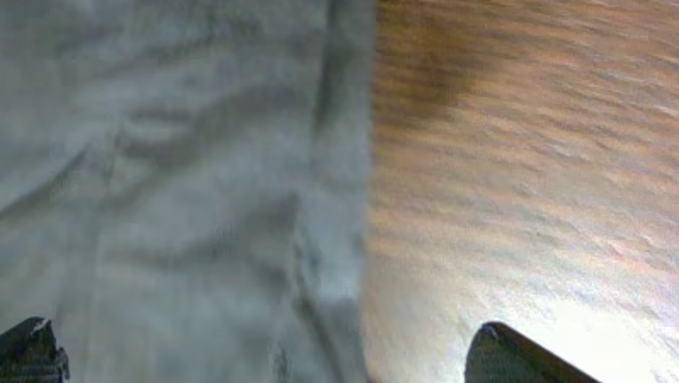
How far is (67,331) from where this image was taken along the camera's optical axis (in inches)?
6.53

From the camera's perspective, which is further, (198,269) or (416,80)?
(198,269)

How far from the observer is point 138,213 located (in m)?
0.15

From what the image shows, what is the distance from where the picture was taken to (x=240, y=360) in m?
0.16

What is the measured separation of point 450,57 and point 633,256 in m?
0.06

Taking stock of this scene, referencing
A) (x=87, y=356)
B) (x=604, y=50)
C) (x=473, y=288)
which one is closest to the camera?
(x=604, y=50)

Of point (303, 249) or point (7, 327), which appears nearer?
point (303, 249)

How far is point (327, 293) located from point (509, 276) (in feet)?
0.15

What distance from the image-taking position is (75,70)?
0.14m

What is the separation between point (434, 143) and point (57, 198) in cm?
10.8

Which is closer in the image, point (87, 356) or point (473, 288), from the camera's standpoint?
point (473, 288)

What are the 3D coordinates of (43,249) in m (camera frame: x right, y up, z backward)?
(-0.091, -0.018, -0.160)

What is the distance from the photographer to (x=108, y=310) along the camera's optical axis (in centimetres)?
16.1

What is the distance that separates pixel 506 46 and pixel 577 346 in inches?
2.99

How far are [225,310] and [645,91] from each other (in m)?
0.12

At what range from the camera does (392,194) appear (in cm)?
14.1

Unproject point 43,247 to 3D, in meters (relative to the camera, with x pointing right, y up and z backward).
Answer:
(-0.091, -0.018, -0.160)

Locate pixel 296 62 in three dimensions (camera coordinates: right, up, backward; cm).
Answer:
(-1.0, 3.1, -13.2)

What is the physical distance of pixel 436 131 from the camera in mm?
134

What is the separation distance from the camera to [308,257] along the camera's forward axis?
0.15 metres

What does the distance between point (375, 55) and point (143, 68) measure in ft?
0.20

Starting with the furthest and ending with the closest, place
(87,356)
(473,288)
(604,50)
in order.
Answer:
1. (87,356)
2. (473,288)
3. (604,50)

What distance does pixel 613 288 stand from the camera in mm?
141
